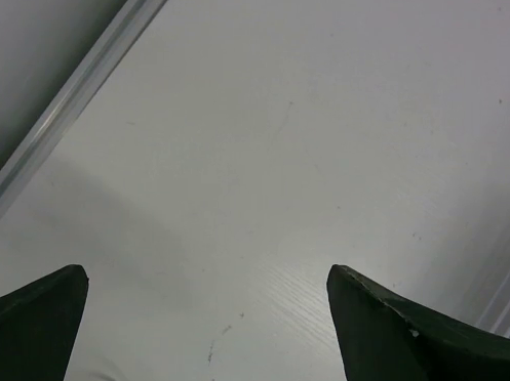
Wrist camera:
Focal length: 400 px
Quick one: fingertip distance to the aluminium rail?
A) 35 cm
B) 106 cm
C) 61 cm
A) 35 cm
